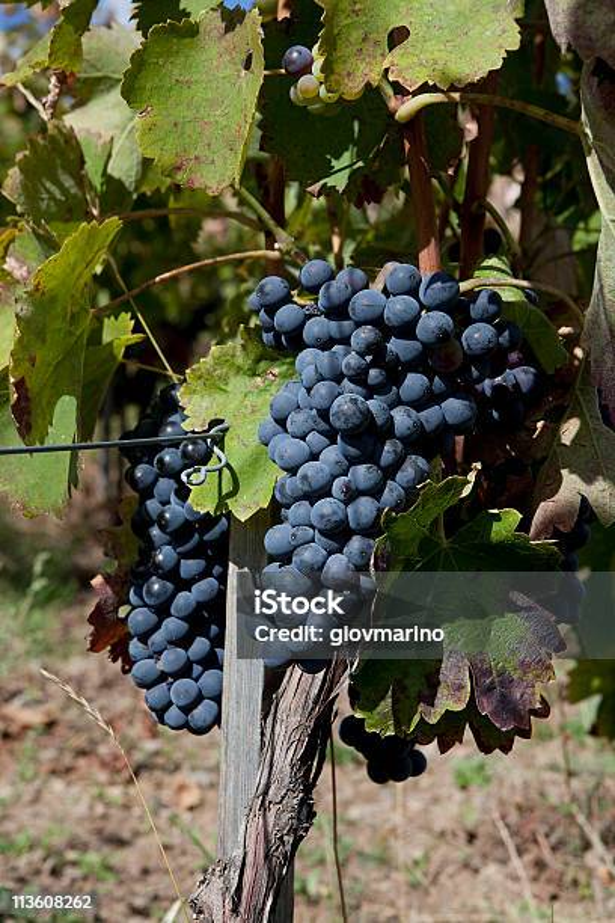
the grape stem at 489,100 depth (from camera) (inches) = 33.2
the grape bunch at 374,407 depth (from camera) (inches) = 32.0
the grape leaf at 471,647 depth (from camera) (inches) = 33.1
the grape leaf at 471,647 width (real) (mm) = 116
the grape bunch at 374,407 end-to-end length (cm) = 18.8
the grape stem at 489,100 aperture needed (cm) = 0.5
